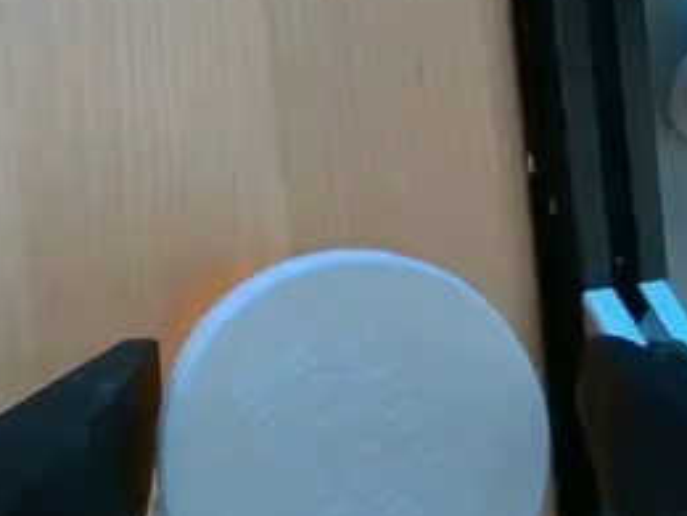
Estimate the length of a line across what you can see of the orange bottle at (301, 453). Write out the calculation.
Physical size: about 4.3 cm
Edge pixels: (159, 453), (548, 453)
Size in the image = 548 - 159 = 389 px
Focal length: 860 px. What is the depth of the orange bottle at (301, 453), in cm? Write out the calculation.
Depth = focal length * physical size / size in the image = 860 * 4.3 / 389 = 9.5 cm
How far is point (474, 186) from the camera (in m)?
0.168
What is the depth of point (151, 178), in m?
0.154
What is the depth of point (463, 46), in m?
0.166
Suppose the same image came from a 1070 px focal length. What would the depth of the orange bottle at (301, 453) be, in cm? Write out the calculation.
Depth = focal length * physical size / size in the image = 1070 * 4.3 / 389 = 11.8 cm
